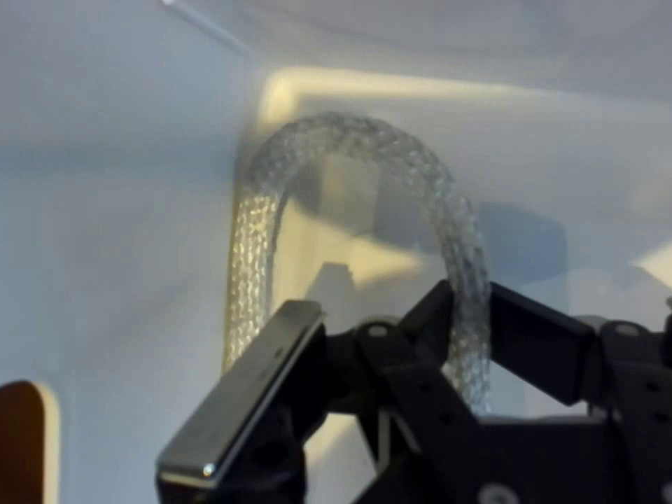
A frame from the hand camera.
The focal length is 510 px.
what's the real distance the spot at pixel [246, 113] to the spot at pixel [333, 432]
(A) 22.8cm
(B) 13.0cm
(B)
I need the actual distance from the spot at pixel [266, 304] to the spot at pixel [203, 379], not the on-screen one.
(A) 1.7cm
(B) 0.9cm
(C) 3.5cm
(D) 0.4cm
(C)
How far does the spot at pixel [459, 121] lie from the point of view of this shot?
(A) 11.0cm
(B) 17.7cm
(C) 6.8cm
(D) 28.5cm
(B)
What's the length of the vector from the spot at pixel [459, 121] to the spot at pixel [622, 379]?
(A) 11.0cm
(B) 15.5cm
(A)
